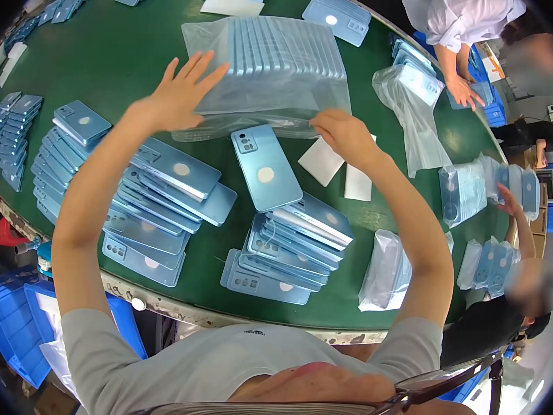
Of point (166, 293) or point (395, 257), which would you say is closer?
point (166, 293)

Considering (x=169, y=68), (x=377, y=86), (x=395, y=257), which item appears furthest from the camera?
(x=377, y=86)

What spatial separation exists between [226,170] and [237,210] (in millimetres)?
74

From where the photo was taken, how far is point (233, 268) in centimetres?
36.2

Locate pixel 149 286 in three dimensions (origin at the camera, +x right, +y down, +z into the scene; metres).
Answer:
(-0.249, 0.153, 0.341)

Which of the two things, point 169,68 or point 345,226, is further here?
point 345,226

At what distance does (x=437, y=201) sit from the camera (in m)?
0.525

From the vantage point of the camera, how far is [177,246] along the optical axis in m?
0.318

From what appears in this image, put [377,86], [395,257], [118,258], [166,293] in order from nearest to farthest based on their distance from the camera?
[118,258] → [166,293] → [395,257] → [377,86]

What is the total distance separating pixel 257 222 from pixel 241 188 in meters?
0.066

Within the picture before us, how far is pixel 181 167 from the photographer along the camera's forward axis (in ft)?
1.041

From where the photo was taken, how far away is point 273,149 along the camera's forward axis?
13.99 inches

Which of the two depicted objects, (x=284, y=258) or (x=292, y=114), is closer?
(x=284, y=258)

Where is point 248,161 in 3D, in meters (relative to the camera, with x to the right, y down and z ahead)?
(-0.046, -0.076, 0.345)

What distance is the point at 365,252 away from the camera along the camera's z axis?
45.3 cm

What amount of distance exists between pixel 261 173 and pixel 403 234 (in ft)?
0.818

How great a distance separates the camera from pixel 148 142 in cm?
31.5

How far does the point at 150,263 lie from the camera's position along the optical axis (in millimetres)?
321

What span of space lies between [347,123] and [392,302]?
378mm

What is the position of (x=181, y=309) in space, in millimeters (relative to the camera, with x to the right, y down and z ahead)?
(-189, 200, 356)

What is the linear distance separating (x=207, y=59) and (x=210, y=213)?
0.263 m

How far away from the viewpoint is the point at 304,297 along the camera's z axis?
395mm

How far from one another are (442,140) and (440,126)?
0.050 m
